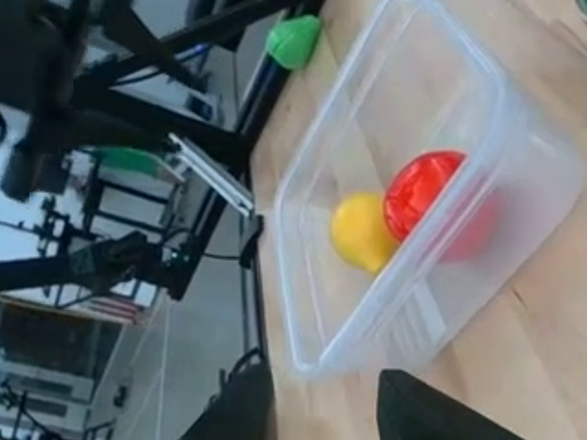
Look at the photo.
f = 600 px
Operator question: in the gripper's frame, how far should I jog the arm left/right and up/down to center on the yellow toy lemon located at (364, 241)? right by 51 millimetres; down by 40 millimetres
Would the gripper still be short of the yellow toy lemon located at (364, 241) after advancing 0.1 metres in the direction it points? yes
